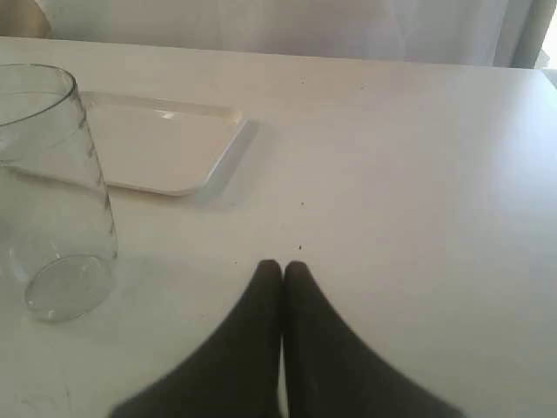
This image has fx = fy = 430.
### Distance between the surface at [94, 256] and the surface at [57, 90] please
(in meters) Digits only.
0.113

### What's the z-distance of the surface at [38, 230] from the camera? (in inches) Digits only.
10.2

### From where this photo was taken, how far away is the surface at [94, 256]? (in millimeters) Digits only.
301

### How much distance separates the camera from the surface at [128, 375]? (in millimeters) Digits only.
259

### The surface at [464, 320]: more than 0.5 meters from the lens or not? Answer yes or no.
no

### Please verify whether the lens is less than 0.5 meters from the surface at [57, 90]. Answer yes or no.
yes

